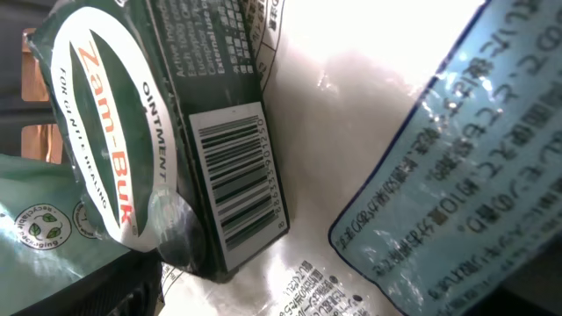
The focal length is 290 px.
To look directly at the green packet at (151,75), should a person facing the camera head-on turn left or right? Right.
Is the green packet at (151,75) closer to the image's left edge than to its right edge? Yes.
